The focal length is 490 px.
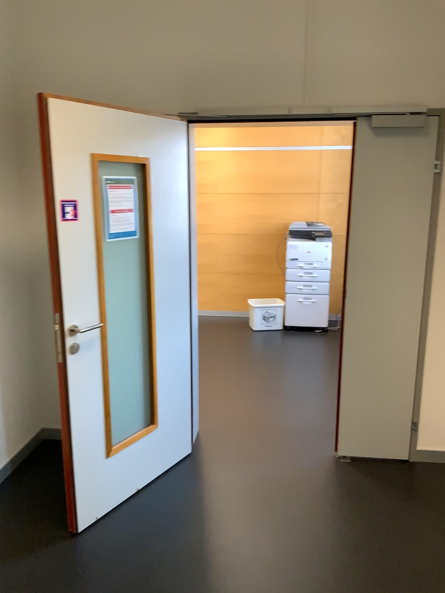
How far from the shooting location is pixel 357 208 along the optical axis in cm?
276

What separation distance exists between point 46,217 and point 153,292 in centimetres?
74

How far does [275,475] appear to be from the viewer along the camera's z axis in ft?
9.41

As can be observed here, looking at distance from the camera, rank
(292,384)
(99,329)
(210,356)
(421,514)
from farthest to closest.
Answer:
(210,356), (292,384), (421,514), (99,329)

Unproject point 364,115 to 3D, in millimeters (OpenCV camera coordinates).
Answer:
(764, -935, 2656)

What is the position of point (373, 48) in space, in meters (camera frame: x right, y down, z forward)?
(0.80, -1.27, 2.61)

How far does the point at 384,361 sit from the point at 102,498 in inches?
68.6

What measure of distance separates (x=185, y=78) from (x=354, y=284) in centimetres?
150

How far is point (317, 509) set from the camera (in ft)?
8.37

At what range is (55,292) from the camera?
84.2 inches

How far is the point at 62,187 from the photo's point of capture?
206cm

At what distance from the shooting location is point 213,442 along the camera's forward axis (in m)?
3.24

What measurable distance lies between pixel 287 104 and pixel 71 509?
235cm

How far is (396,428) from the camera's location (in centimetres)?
299

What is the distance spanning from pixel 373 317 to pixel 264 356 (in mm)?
2150

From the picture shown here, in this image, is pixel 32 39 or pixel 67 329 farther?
pixel 32 39

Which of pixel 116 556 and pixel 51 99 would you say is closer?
pixel 51 99

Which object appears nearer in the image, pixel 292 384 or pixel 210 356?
pixel 292 384

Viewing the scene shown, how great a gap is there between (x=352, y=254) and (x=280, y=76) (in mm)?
1058

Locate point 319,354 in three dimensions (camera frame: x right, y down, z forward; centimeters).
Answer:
(98, 64, 495)

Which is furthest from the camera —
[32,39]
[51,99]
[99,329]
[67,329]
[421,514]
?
[32,39]

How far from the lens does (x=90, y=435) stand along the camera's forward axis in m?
2.38

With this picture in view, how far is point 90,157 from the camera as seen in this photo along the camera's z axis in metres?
2.18
